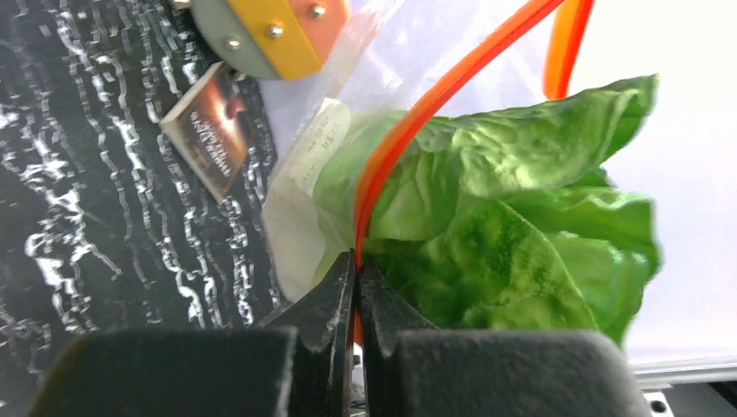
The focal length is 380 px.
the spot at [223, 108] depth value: 62 centimeters
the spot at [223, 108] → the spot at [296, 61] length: 15 centimeters
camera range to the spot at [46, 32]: 37 centimeters
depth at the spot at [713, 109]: 64 centimeters
